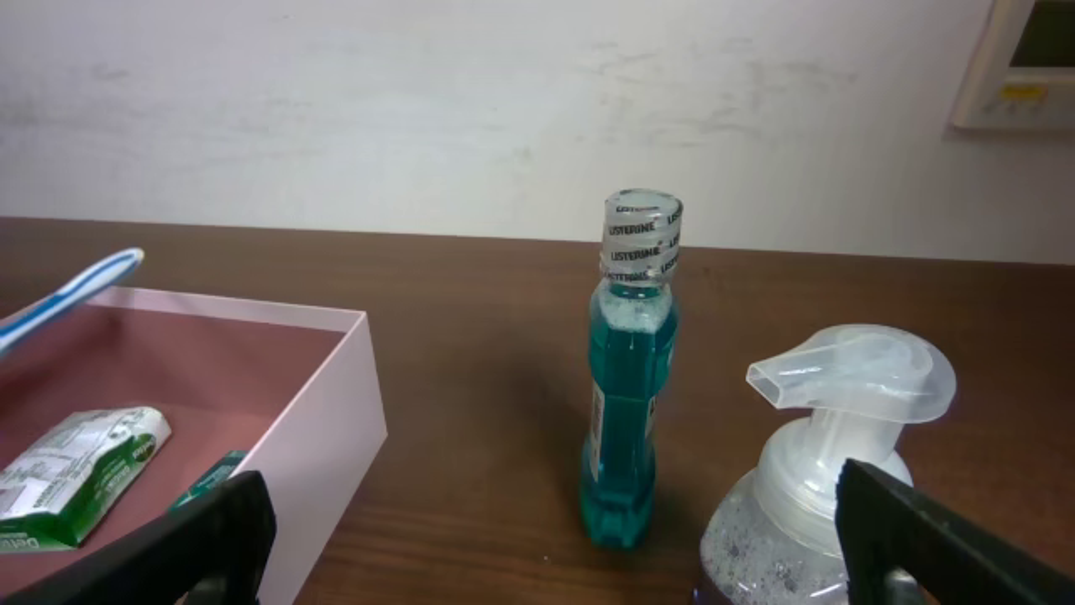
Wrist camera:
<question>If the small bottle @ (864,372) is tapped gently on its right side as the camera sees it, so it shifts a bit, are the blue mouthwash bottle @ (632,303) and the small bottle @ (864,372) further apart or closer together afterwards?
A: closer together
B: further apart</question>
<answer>A</answer>
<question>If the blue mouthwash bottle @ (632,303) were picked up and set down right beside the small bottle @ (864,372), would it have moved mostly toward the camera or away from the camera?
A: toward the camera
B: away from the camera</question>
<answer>A</answer>
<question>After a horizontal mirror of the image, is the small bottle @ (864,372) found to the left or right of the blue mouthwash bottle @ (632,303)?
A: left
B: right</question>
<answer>A</answer>
